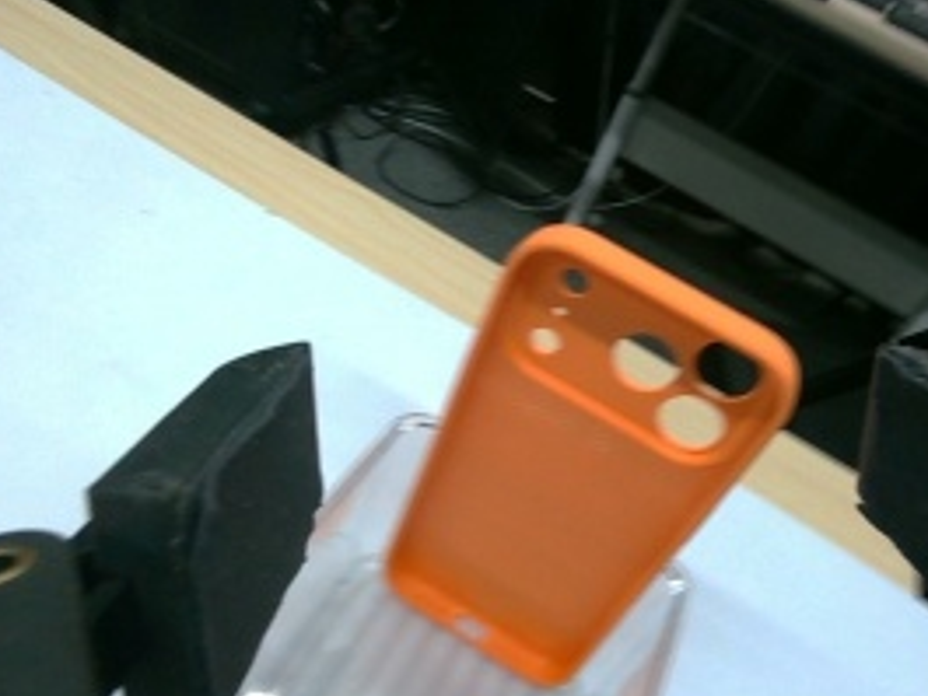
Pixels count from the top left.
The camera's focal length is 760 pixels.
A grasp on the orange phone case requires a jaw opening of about 75 mm.
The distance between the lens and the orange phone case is 203 mm.
